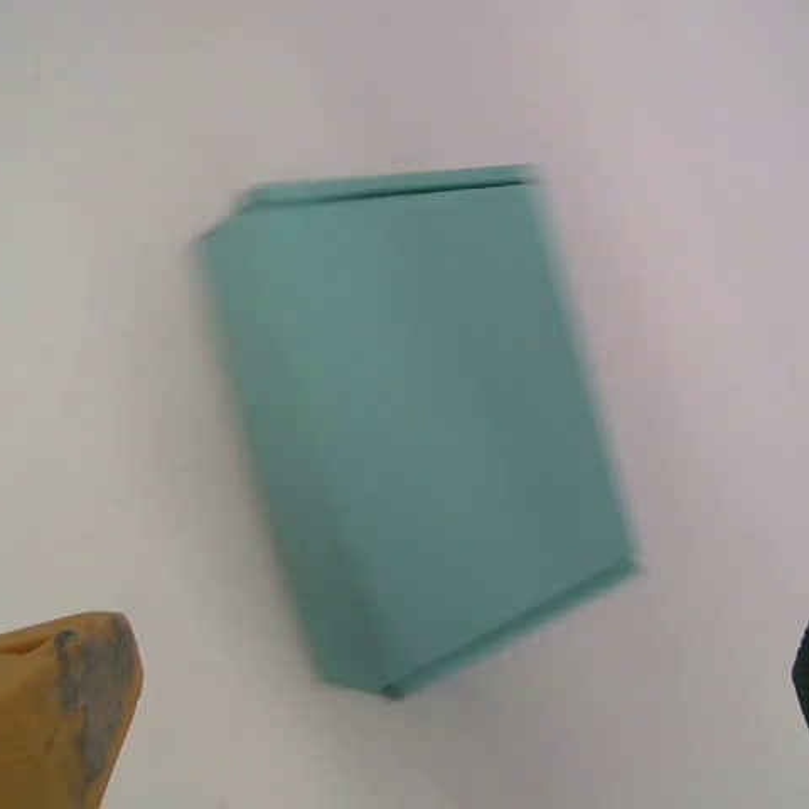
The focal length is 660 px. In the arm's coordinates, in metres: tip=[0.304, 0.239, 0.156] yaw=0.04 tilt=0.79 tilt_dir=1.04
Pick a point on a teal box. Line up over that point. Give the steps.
Teal box: pixel (437, 487)
Spot straight below the gripper: (265, 584)
Gap right in the picture ≈ 0.038 m
Gap up in the picture ≈ 0.029 m
Picture right, in the arm's axes = (cos(yaw), sin(yaw)) = (cos(0.04), sin(0.04)) = (0.999, 0.040)
Picture up, in the arm's axes = (-sin(yaw), cos(yaw)) = (-0.040, 0.999)
Move = gap right · picture right + gap up · picture up = 0.038 · (0.999, 0.040) + 0.029 · (-0.040, 0.999) = (0.037, 0.030) m
Goal = tip + move = (0.304, 0.239) + (0.037, 0.030) = (0.341, 0.269) m
Length of the move = √(0.037² + 0.030²) = 0.048 m
Lined up before moving (within 0.02 m)? 0.048 ≥ 0.02, so no
